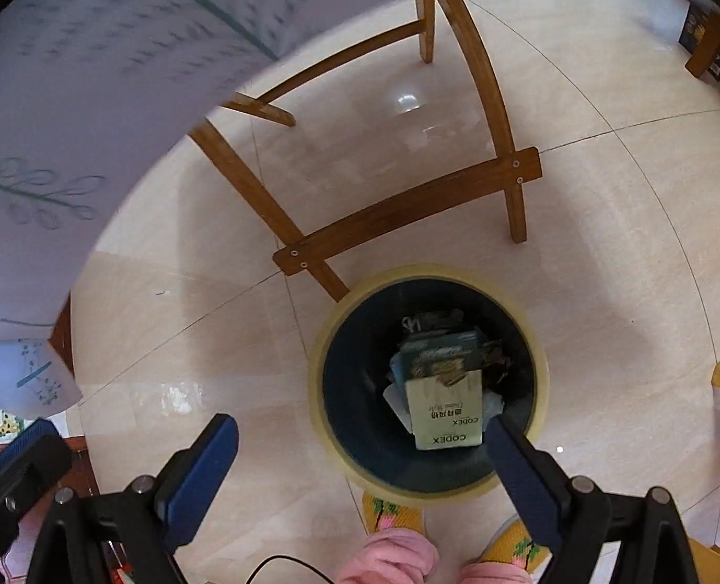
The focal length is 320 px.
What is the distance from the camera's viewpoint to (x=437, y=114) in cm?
59.2

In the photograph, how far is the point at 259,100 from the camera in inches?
22.93

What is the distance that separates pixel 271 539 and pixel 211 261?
72.0 centimetres

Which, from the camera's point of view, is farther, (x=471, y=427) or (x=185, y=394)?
(x=185, y=394)

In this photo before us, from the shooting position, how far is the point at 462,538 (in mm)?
428

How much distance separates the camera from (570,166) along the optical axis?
0.47m

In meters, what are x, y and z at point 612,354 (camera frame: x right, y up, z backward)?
(0.415, -0.089, -0.398)

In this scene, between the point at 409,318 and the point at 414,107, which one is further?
the point at 414,107

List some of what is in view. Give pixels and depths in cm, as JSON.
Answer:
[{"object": "pale green cardboard box", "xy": [444, 411], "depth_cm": 35.2}, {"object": "round waste bin", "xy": [528, 335], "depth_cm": 25.4}]

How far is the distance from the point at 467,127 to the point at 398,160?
16.1cm

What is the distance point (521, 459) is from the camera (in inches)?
3.12

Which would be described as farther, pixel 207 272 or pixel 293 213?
pixel 207 272

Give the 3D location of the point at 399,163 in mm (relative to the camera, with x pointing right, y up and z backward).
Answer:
(78, 261, -604)

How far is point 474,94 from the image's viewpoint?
0.57 m

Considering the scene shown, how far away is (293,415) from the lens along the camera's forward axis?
1.983 feet

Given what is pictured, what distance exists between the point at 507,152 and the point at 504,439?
38.7 centimetres

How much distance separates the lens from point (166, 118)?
7.1cm

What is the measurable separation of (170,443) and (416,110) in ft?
3.59
